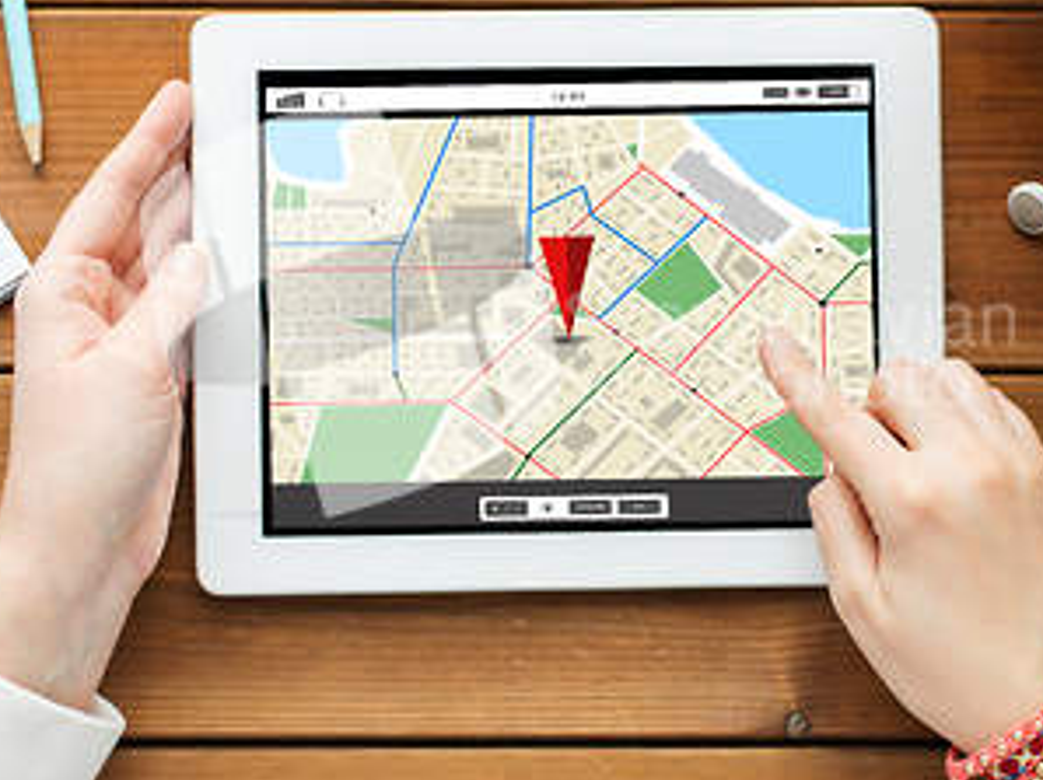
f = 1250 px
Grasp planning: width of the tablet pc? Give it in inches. 9.8 inches
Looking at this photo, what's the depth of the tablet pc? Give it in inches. 15.9 inches
